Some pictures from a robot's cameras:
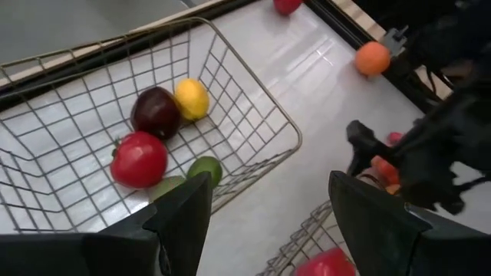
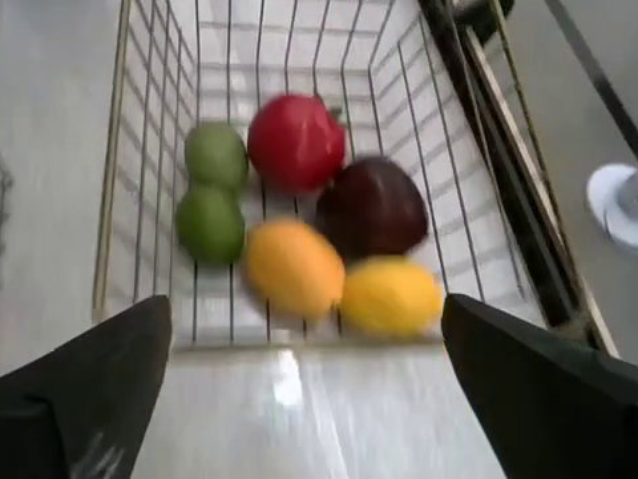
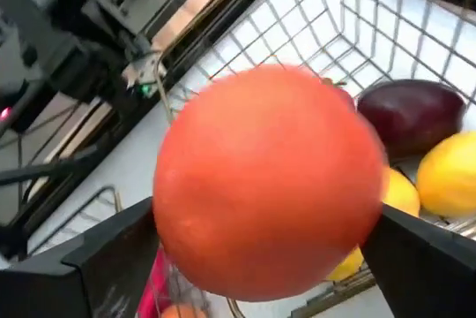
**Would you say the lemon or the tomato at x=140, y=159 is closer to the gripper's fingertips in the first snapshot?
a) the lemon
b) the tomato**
b) the tomato

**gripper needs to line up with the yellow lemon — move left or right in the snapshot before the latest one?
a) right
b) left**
a) right

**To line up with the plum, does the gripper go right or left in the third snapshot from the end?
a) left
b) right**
a) left

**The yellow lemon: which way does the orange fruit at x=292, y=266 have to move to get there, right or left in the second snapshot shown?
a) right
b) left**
a) right

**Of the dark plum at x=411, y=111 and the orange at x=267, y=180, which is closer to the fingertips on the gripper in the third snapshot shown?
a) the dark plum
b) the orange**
b) the orange

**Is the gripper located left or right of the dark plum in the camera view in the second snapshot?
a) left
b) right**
a) left

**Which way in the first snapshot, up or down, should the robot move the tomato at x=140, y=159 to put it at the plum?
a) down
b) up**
b) up

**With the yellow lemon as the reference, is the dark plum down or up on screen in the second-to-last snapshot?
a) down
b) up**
b) up

